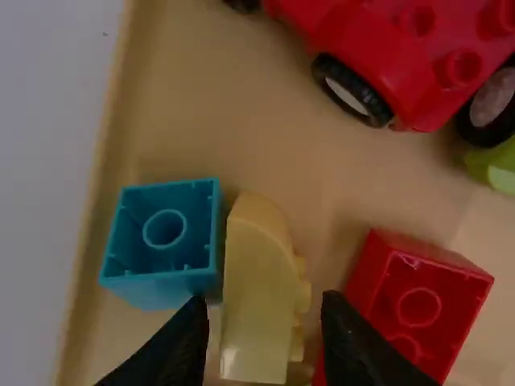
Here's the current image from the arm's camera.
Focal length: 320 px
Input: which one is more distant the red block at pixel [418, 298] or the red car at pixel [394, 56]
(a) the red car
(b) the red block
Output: (b)
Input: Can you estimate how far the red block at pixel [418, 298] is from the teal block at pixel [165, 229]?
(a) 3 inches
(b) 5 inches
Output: (a)
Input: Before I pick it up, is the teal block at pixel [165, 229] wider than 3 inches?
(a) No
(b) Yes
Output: (a)
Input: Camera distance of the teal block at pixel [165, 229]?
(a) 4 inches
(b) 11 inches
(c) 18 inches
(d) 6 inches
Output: (a)
